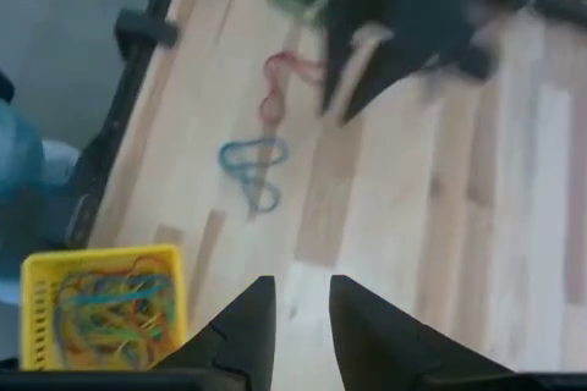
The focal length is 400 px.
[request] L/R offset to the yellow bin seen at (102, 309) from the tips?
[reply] Left 14.7 centimeters.
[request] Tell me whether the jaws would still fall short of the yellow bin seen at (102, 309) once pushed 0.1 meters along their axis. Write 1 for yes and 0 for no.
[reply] 1
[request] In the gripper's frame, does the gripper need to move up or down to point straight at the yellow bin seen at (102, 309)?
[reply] Down.
